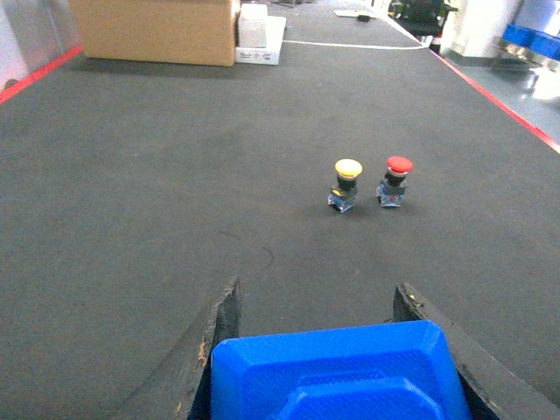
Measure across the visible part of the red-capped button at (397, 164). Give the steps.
Actual size ≈ 3.8 cm
Edges: (388, 164), (412, 164)
Apparent size = 412 − 388 = 24 px
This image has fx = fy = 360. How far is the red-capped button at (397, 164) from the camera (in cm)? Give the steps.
Depth = focal length × actual size / apparent size = 360 × 3.8 / 24 = 57.0 cm
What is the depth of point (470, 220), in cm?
57.2
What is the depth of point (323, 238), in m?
0.517
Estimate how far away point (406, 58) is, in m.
1.306
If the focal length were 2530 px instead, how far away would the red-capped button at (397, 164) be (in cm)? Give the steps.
Depth = focal length × actual size / apparent size = 2530 × 3.8 / 24 = 400.6 cm
